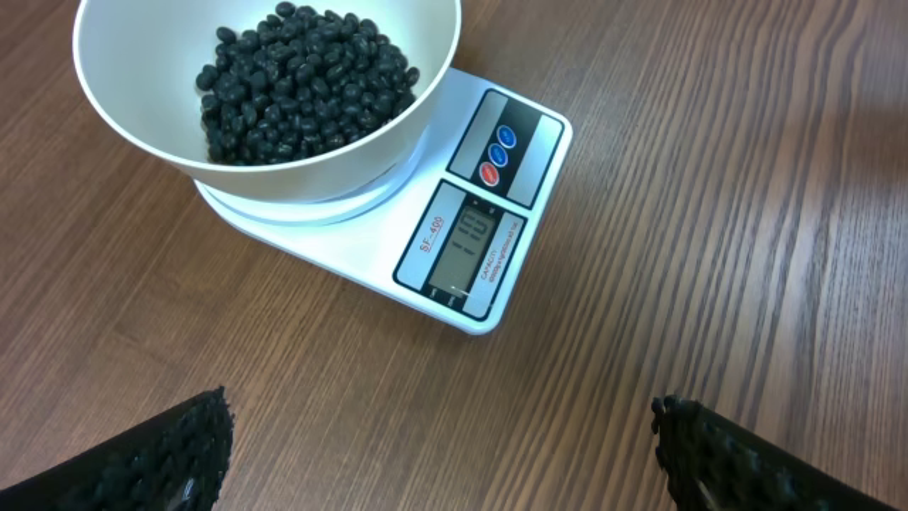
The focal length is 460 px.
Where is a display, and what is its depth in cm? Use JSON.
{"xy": [461, 253], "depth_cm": 25.7}
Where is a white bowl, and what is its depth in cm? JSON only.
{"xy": [146, 41], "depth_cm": 23.0}
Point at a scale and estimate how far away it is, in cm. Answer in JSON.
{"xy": [427, 234], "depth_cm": 25.7}
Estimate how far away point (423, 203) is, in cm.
26.2
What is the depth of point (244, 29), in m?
0.272
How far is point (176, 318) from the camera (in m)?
0.257
